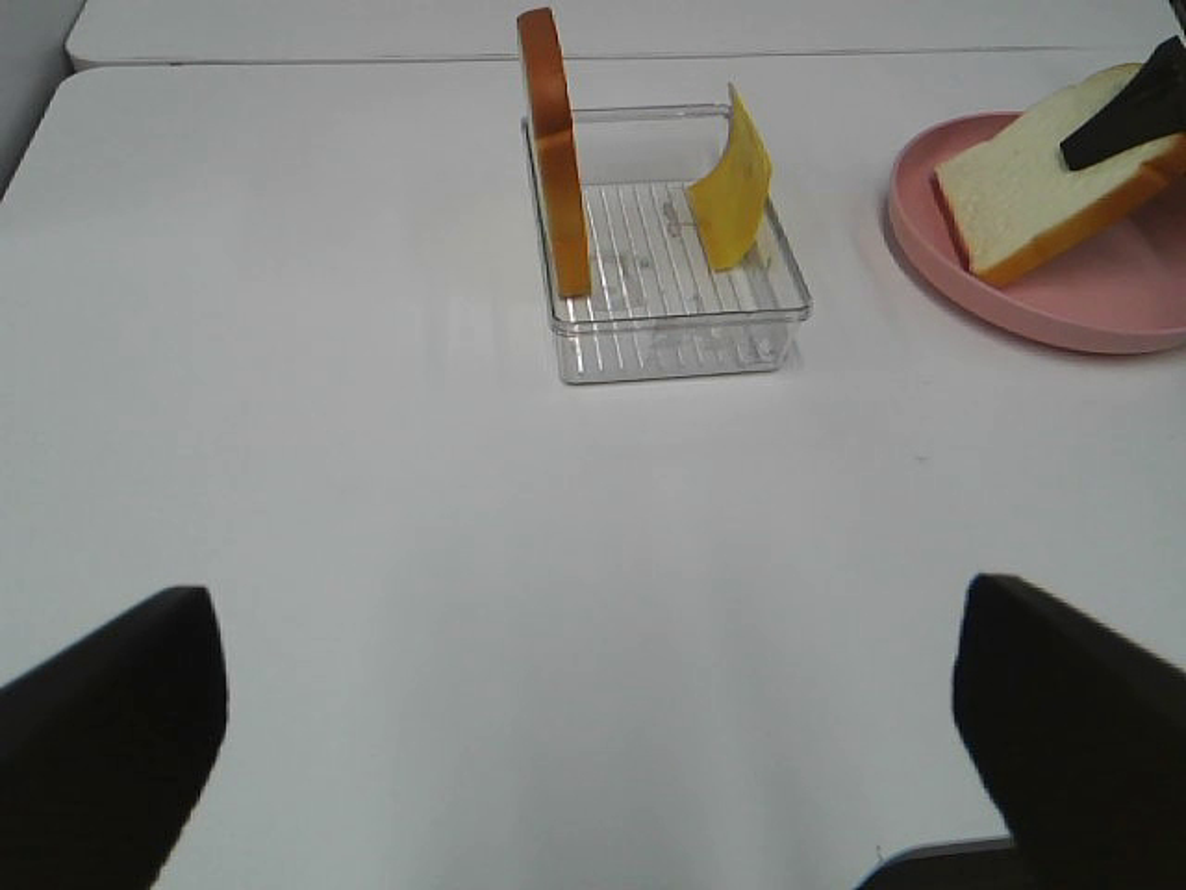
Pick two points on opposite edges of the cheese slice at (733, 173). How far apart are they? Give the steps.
True span ≈ 8.1 cm
Edge pixels: (708, 258), (750, 119)
Span in pixels = √((750 - 708)² + (258 - 119)²) = 145 px
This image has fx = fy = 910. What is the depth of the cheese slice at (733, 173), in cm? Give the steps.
Depth = focal length × true span / span in pixels = 910 × 8.1 / 145 = 50.8 cm
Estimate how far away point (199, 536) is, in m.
0.409
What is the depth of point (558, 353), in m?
0.478
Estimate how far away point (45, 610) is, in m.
0.383
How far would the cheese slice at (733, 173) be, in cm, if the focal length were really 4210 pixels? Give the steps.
Depth = focal length × true span / span in pixels = 4210 × 8.1 / 145 = 235.2 cm
